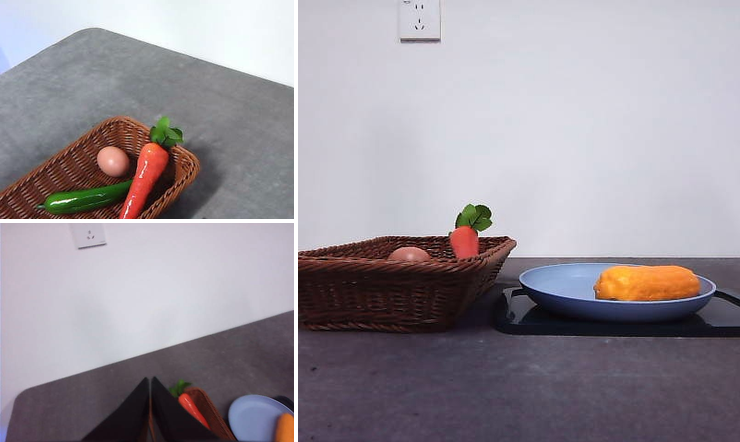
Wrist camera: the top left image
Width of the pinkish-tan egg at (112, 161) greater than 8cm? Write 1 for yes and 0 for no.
0
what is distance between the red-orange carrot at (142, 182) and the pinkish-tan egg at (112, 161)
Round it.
Roughly 8cm
